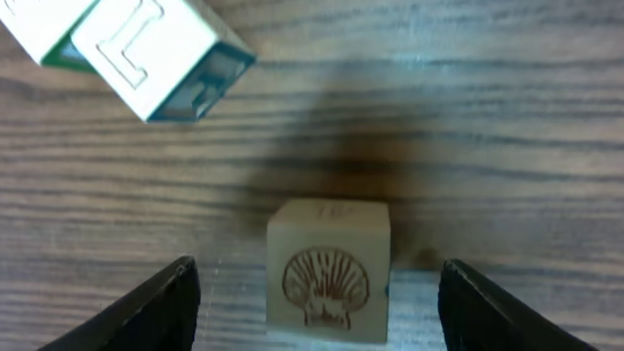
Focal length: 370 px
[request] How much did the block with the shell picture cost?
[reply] The photo doesn't show what it cost, so I can't tell.
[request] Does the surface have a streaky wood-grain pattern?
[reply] Yes, it has dark and light streaks like wood grain.
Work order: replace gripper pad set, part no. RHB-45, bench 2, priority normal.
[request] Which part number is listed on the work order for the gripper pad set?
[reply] The part number listed is RHB-45.
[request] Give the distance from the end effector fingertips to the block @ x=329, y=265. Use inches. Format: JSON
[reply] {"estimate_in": 0.5}
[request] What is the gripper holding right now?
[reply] It isn't holding anything; its two dark fingertips are open on either side of a small block.
